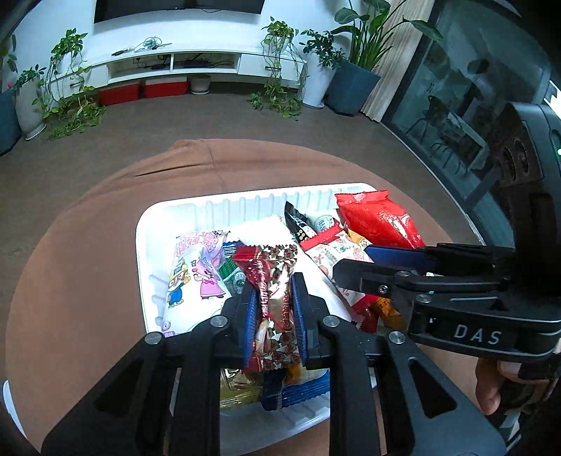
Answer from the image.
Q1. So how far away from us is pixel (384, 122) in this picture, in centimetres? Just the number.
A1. 234.4

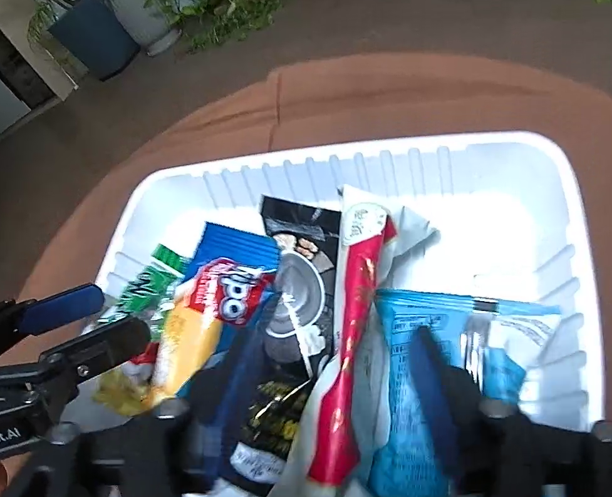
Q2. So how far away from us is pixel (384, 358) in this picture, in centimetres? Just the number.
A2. 13.6

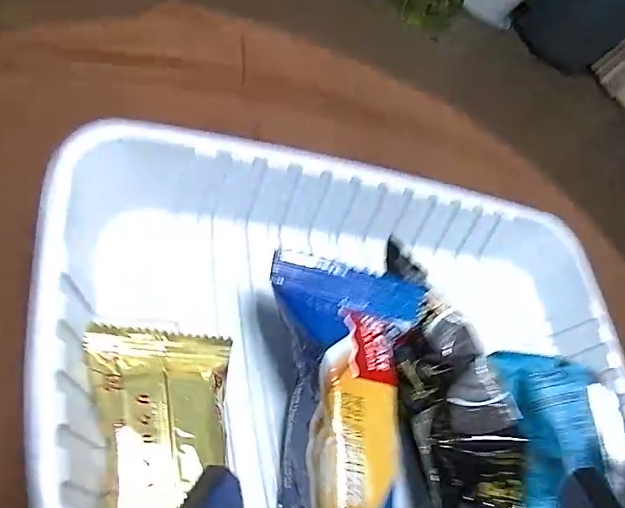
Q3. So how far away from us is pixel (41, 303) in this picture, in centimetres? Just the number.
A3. 15.5

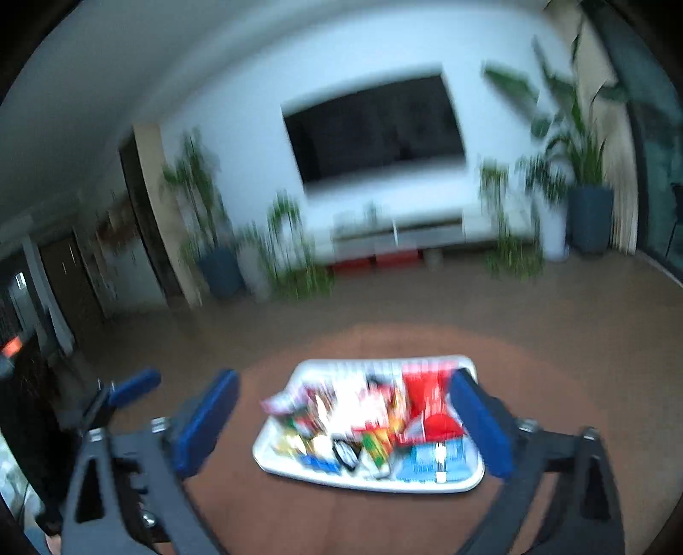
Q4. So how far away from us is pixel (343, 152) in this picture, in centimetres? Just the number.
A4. 190.1

